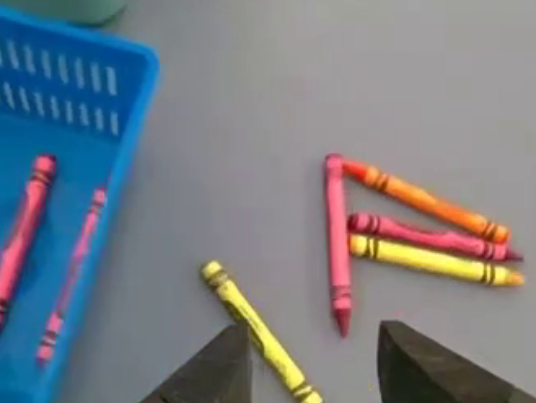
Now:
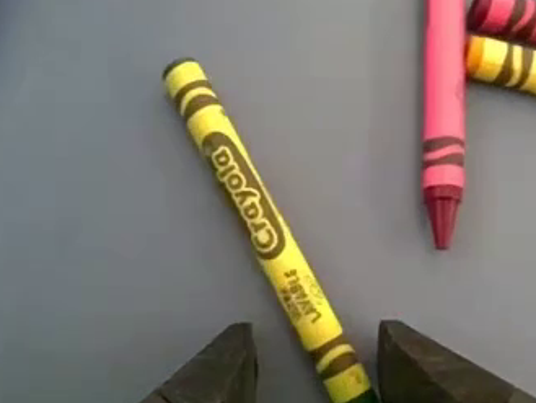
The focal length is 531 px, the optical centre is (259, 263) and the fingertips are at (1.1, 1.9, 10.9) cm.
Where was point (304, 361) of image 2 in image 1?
[287, 393]
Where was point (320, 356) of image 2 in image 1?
[295, 390]
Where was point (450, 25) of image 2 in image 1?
[341, 231]
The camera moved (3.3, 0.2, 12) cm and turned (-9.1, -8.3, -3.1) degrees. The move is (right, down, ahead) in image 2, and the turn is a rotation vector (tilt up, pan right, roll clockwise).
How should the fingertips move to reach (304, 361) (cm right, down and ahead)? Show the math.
Match in image 1: (287, 393)
Lens distortion: small
Without the rotation = (287, 393) rotated by (9.1, 8.3, 3.1) degrees = (359, 311)
Disparity in x = 359 - 304 = 55 px
Pixels from centre = 359 - 259 = 100 px
Depth = (focal length * move right - pixels from centre * move ahead) / disparity = (531 * 3.3 - 100 * 12) / 55 = (1752.3 - 1200) / 55 = 552.3 / 55 = 10.0 cm
Right of the camera = (x - centre x) * depth / focal length = (304 - 259) * 10.0 / 531 = 0.8 cm
Down from the camera = (y - centre y) * depth / focal length = (361 - 263) * 10.0 / 531 = 1.8 cm
From the fingertips = (right, down, depth) - fingertips = (0.8, 1.8, 10.0) - (1.1, 1.9, 10.9) = (-0.3, -0.1, -0.9) cm
If I closed now, would that point be between the fingertips? yes
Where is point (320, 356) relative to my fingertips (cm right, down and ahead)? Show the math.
Match in image 1: (295, 390)
Lens distortion: small
Without the rotation = (295, 390) rotated by (9.1, 8.3, 3.1) degrees = (367, 309)
Disparity in x = 367 - 320 = 47 px
Pixels from centre = 367 - 259 = 108 px
Depth = (focal length * move right - pixels from centre * move ahead) / disparity = (531 * 3.3 - 108 * 12) / 47 = (1752.3 - 1296) / 47 = 456.3 / 47 = 9.7 cm
Right of the camera = (x - centre x) * depth / focal length = (320 - 259) * 9.7 / 531 = 1.1 cm
Down from the camera = (y - centre y) * depth / focal length = (356 - 263) * 9.7 / 531 = 1.7 cm
From the fingertips = (right, down, depth) - fingertips = (1.1, 1.7, 9.7) - (1.1, 1.9, 10.9) = (0.0, -0.2, -1.2) cm
If I closed now, would that point be between the fingertips? yes
